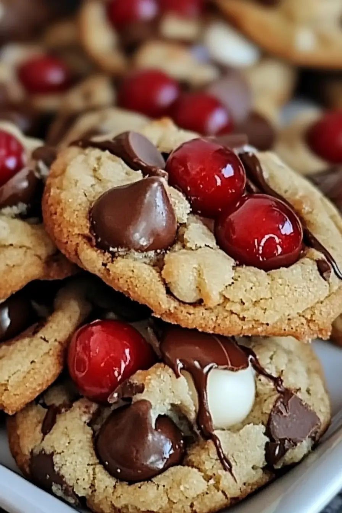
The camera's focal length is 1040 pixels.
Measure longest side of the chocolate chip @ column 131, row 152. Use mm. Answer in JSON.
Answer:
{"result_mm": 19}
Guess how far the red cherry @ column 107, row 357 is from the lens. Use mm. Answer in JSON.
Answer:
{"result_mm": 201}
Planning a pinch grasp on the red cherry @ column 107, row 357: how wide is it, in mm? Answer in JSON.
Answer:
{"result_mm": 16}
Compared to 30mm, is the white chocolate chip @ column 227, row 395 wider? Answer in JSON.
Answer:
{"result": false}
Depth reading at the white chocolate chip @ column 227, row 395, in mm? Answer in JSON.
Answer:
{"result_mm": 202}
